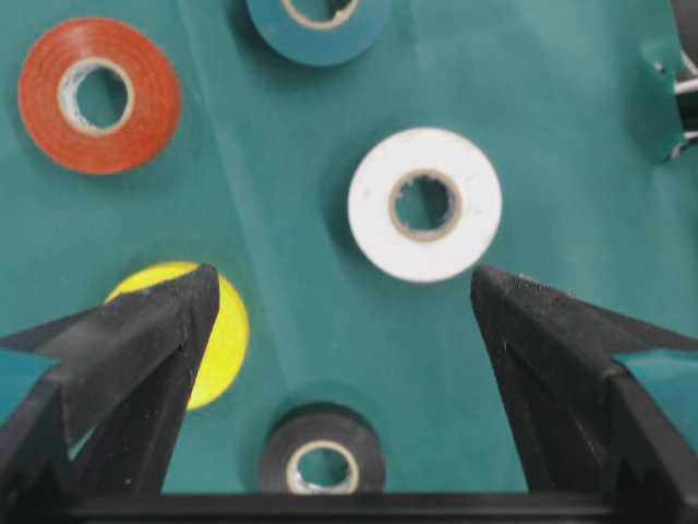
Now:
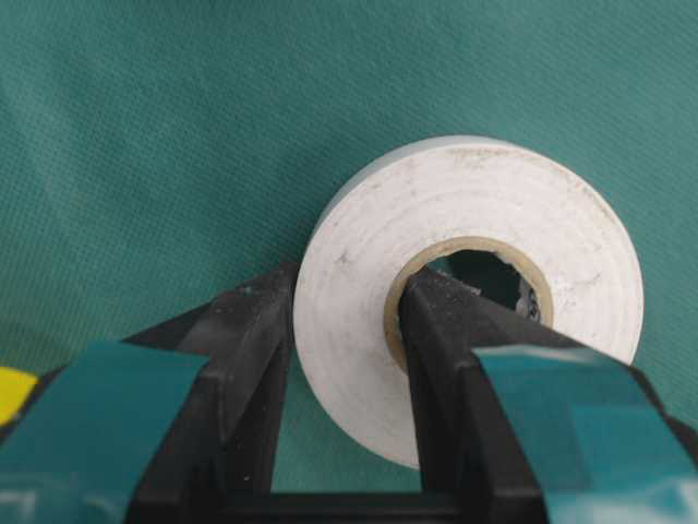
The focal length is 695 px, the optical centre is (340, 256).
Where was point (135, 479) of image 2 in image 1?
on the gripper
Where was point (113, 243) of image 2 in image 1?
[252, 212]
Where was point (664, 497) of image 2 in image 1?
on the gripper
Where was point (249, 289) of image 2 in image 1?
on the gripper
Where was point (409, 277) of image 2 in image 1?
moved
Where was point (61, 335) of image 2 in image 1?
[223, 256]
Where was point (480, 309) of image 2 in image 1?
on the gripper
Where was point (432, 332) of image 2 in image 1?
on the gripper
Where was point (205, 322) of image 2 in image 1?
on the gripper
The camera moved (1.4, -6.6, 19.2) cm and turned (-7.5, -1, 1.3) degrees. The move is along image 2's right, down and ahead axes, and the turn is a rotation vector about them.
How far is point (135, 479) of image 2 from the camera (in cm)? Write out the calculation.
In image 1: it moves with the camera, so can't triangulate
Depth ~ 6.8 cm
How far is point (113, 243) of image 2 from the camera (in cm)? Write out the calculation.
In image 1: (252, 212)
Lens distortion: small
With the camera's turn undone = (252, 212) rotated by (7.5, 1, -1.3) degrees = (261, 121)
Disparity in x = 261 - 113 = 148 px
Pixels from centre = 261 - 340 = -79 px
Depth = (focal length * move right - pixels from centre * move ahead) / disparity = (695 * 1.4 - (-79) * 19.2) / 148 = (973 - (-1516.8)) / 148 = 2489.8 / 148 = 16.8 cm
